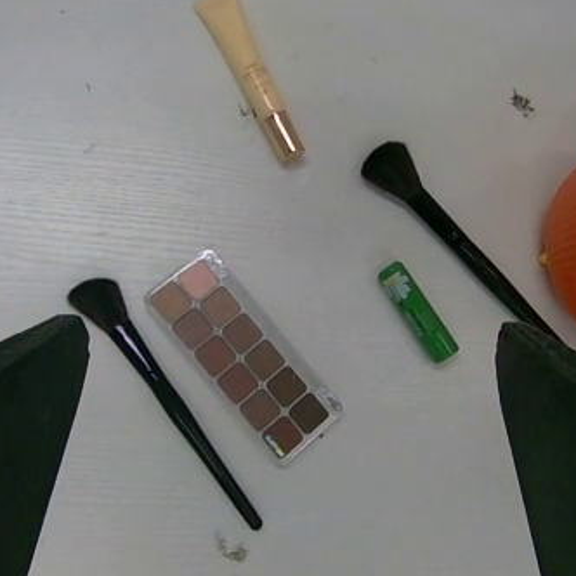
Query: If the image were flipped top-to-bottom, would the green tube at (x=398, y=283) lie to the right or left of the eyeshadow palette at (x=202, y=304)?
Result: right
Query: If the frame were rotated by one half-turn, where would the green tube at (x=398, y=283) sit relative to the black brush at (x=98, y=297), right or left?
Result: left
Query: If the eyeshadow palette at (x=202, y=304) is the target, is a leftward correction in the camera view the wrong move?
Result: no
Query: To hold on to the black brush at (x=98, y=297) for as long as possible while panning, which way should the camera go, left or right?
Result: left
